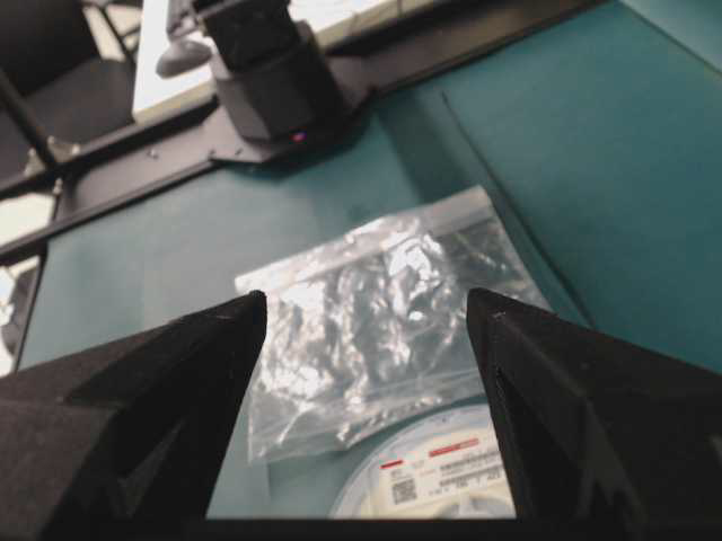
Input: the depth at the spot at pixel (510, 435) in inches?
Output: Estimated at 4.9in.
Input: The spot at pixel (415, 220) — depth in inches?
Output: Looks like 23.6in.
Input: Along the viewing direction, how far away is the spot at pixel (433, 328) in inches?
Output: I'd estimate 20.0in.
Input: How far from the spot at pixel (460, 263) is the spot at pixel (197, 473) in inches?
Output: Looks like 17.2in.
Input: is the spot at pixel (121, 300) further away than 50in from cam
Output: no
